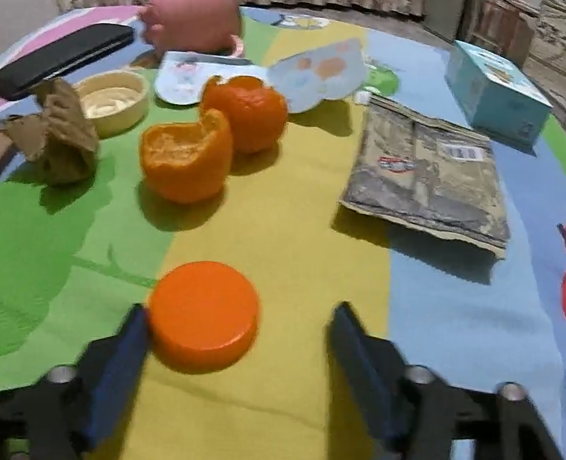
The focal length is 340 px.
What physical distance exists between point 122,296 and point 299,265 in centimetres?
7.2

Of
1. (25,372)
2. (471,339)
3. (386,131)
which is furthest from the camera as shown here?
(386,131)

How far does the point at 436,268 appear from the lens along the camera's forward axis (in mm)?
147

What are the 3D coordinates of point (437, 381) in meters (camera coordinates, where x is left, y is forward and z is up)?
(-0.040, 0.074, -0.038)

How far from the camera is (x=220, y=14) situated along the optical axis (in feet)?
0.766

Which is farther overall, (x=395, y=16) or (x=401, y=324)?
(x=395, y=16)

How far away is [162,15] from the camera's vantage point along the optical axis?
0.220 m

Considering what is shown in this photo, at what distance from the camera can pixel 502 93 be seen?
0.216m

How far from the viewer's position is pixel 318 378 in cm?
11.1

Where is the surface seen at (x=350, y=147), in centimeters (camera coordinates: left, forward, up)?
(-4.1, 19.8, 4.9)

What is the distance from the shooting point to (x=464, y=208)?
0.514 ft

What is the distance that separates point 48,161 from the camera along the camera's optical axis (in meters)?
0.135

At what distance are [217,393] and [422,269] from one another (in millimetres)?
101

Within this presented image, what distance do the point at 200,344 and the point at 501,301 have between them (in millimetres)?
136

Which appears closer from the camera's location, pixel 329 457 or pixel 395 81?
pixel 329 457

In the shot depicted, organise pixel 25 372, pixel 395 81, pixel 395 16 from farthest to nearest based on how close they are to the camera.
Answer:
1. pixel 395 16
2. pixel 395 81
3. pixel 25 372

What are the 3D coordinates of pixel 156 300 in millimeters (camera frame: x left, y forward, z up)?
(43, 110, -25)

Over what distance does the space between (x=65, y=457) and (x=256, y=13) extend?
17.42 inches

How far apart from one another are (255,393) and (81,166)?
0.134 meters

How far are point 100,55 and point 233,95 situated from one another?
206 millimetres

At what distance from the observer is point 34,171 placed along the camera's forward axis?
15.8 centimetres

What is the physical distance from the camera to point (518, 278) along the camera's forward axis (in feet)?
0.487

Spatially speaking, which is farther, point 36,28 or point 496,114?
point 36,28
